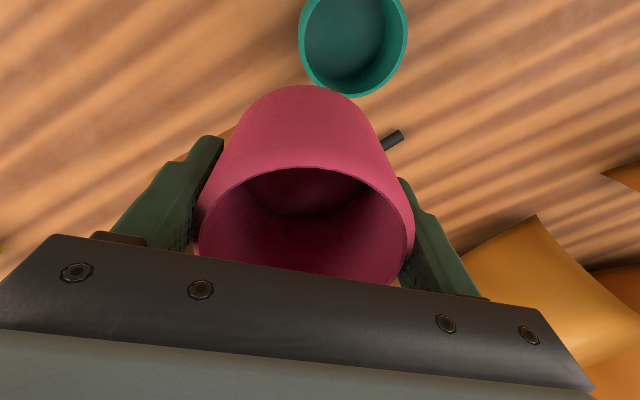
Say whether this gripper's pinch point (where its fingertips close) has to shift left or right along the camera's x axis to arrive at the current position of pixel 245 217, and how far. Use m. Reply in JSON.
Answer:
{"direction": "left", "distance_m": 0.032}

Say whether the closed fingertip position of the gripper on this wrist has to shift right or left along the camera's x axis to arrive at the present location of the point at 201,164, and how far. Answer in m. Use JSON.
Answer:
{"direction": "left", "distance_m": 0.038}

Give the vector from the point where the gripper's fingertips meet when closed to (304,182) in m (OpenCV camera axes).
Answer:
(-0.002, 0.002, 0.022)

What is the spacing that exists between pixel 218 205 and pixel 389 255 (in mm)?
76

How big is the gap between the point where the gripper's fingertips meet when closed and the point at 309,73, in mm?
175

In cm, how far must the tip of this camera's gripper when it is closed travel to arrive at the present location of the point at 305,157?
6.4

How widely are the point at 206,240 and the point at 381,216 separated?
7.8 cm

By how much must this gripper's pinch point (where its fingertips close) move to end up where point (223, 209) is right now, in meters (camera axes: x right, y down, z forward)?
(-0.037, 0.017, -0.012)

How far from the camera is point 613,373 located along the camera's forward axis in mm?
446

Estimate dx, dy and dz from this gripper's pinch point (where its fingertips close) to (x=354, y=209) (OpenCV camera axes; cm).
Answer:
(2.7, 1.8, 2.3)

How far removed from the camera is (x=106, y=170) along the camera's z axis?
42.1 cm

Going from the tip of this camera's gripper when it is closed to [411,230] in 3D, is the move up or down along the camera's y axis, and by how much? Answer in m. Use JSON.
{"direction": "down", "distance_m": 0.023}

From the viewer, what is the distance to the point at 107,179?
429mm

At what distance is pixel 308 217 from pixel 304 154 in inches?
4.03

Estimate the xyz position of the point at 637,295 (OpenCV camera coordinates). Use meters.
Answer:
(0.516, 0.155, 0.501)

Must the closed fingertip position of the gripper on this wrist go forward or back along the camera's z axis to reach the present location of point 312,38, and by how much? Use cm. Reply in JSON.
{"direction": "forward", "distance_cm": 19.1}

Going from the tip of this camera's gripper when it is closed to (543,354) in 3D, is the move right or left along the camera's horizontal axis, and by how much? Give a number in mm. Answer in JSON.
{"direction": "right", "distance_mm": 55}

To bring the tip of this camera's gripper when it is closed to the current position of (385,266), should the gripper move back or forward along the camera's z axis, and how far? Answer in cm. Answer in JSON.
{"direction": "back", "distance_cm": 2.4}

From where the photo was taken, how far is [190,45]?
34.3 cm

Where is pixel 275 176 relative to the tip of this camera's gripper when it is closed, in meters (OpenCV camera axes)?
(-0.018, -0.001, 0.019)
